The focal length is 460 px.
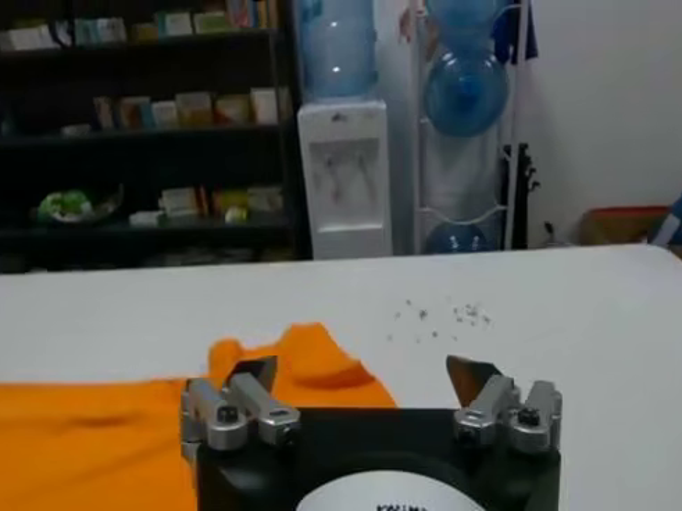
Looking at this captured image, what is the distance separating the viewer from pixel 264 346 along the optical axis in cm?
47.9

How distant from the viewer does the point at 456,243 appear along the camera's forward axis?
1726 mm

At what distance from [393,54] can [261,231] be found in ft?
2.68

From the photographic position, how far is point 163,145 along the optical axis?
194.6 cm

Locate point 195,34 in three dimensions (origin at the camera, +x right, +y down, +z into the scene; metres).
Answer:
(-0.503, -0.763, 1.585)

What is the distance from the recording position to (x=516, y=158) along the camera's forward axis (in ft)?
5.01

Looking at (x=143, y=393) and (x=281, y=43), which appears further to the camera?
(x=281, y=43)

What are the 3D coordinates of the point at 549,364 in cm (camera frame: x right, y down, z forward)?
(19.4, 10.1, 42.6)

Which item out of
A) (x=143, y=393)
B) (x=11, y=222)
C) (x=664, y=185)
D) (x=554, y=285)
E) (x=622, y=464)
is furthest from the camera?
(x=11, y=222)

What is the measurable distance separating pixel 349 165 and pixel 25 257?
1.68 metres

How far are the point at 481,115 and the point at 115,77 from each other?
4.794 ft

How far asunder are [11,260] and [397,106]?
6.321 feet

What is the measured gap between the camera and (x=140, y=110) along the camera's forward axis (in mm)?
1835

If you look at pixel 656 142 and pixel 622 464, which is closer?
pixel 622 464

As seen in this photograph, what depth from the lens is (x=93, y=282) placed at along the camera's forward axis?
0.67 meters

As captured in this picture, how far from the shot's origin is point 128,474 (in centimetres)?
35.1

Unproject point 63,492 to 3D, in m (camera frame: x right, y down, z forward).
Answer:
(-0.209, 0.178, 0.341)

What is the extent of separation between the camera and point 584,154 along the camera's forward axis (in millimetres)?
1798

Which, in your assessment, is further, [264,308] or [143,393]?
[264,308]

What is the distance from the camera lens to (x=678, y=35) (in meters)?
1.61

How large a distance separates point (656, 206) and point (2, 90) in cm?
275.8

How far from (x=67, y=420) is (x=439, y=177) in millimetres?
1689

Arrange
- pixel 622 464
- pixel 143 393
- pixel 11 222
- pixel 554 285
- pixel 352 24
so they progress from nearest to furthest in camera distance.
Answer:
pixel 622 464
pixel 143 393
pixel 554 285
pixel 352 24
pixel 11 222
